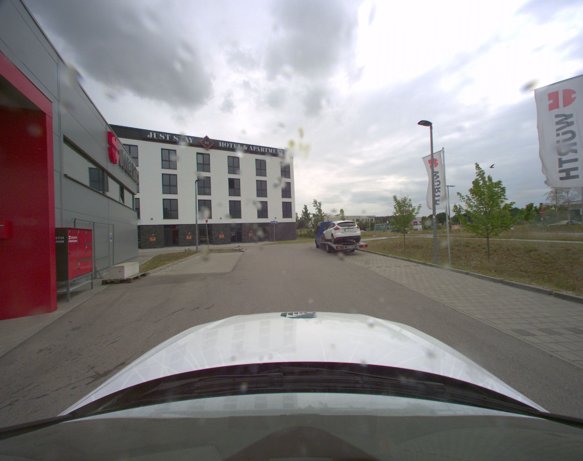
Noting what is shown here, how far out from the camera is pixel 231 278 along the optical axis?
286 inches

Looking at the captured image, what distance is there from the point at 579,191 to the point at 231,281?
45.2m

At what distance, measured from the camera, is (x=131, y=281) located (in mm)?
7006

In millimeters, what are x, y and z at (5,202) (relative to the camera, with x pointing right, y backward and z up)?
(-5524, -4156, 506)

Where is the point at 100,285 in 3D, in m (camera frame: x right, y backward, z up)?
(-6.02, -6.73, -1.72)

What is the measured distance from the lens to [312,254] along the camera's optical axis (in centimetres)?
1489

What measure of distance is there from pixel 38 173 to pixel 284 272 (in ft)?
22.0

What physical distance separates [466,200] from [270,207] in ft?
84.5

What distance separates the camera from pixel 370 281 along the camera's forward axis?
6450 mm

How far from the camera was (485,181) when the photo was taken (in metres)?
10.9

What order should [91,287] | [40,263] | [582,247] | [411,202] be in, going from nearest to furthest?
1. [40,263]
2. [91,287]
3. [582,247]
4. [411,202]

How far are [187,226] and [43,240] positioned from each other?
25.8m

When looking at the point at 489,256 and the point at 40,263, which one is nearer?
the point at 40,263

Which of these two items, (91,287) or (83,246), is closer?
(83,246)

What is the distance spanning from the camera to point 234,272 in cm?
847

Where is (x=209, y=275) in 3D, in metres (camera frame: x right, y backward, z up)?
(-3.21, -8.15, -1.69)

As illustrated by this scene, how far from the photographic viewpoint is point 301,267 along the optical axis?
30.5ft

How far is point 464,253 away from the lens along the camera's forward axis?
14929 mm

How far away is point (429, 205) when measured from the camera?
51.4ft

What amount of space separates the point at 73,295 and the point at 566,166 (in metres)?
16.2

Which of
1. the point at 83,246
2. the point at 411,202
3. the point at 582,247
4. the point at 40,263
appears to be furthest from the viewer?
the point at 411,202

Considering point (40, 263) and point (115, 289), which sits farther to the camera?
point (115, 289)

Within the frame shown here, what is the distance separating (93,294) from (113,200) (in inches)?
251
